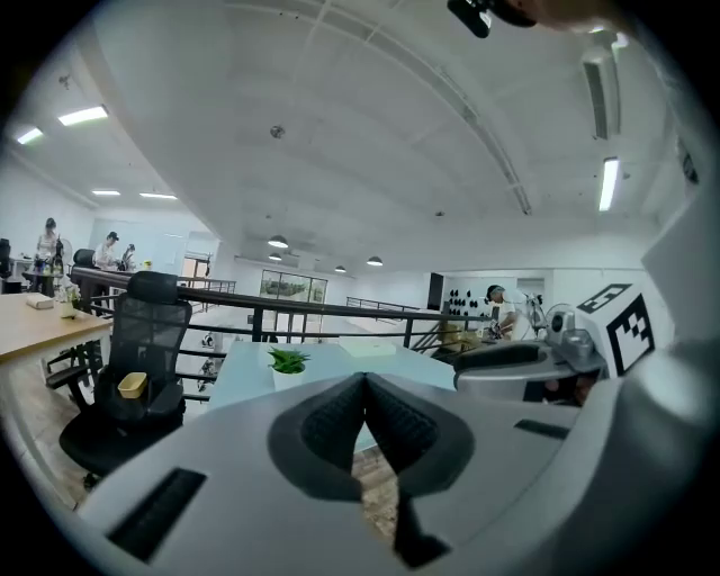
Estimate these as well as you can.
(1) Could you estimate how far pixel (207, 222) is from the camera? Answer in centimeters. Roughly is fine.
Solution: 275 centimeters.
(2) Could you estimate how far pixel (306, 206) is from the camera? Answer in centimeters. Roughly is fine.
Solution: 438 centimeters.
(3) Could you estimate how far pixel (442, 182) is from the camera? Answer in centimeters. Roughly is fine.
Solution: 290 centimeters.
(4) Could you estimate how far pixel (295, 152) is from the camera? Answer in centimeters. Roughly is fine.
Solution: 257 centimeters.
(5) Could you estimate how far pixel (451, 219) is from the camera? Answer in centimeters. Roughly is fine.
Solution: 418 centimeters.
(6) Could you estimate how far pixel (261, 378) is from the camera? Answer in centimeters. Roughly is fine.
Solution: 54 centimeters.
